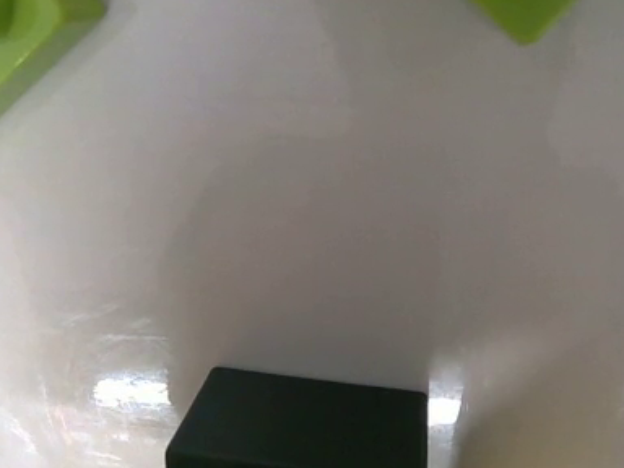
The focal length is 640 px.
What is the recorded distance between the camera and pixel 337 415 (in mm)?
83

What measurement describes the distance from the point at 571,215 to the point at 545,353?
0.019 metres

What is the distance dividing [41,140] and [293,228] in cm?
3.5

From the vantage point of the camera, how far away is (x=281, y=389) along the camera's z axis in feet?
0.288

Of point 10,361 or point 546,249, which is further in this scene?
point 10,361

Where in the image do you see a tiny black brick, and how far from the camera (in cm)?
(296, 455), 7.6 cm

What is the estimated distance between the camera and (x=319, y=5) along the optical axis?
0.073 meters

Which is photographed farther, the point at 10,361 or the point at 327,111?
the point at 10,361

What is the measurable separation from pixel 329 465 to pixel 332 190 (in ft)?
0.109

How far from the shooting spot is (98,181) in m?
0.085

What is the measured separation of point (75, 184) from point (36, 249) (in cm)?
1.3

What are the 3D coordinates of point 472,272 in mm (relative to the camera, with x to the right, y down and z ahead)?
(20, 5, 81)

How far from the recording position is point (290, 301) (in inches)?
3.42

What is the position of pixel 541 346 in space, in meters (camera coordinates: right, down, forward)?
(0.030, 0.015, 0.083)

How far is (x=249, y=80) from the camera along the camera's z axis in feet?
0.253

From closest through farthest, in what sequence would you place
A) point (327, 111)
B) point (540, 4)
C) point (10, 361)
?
point (540, 4) → point (327, 111) → point (10, 361)

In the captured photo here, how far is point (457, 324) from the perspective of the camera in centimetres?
8.4

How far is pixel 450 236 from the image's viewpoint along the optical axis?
8.0cm
